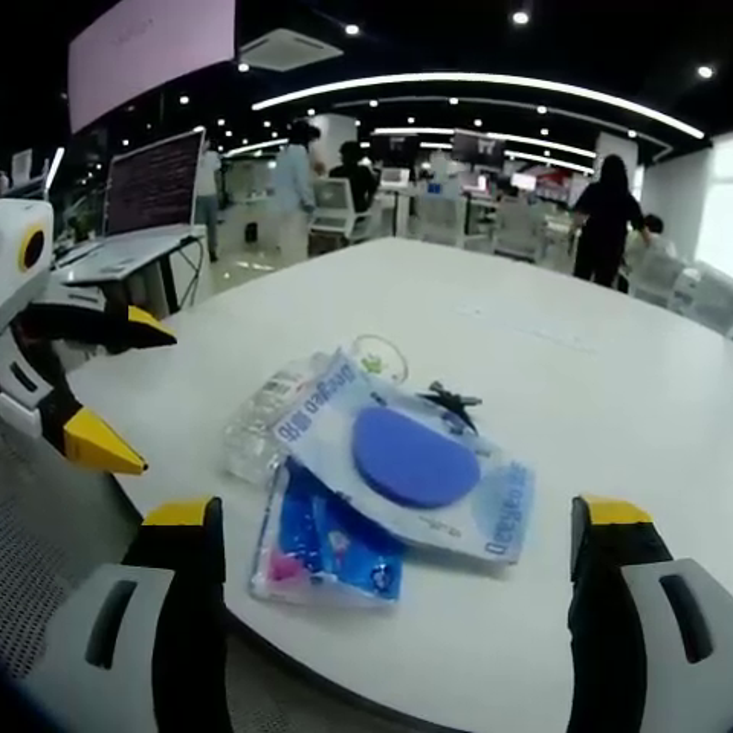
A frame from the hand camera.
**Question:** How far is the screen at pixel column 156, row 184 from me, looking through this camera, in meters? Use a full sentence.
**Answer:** The camera sees the screen at pixel column 156, row 184 at a depth of 0.517m.

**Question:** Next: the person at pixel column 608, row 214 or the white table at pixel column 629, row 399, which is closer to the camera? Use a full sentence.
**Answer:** Looking at the person at pixel column 608, row 214 and the white table at pixel column 629, row 399, the camera sits closer to the white table.

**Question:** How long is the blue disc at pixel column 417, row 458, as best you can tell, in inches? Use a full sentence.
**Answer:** The length of the blue disc at pixel column 417, row 458 is about 4.0in.

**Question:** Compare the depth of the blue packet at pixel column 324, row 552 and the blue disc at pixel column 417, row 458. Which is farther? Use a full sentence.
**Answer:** Between the blue packet at pixel column 324, row 552 and the blue disc at pixel column 417, row 458, the greater distance from the camera belongs to the blue disc.

